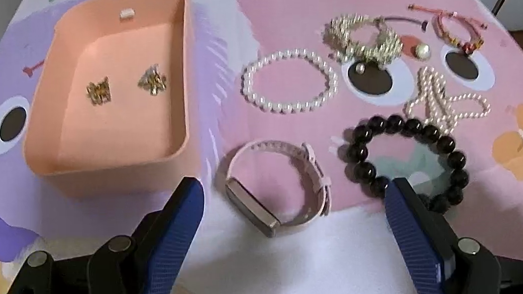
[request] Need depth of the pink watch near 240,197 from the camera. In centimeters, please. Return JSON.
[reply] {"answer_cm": 17.3}
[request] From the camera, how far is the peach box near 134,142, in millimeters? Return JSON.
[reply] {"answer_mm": 211}
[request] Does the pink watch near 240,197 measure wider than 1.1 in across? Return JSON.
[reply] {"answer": true}
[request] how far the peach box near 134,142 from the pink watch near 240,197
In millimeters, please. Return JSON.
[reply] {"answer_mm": 99}
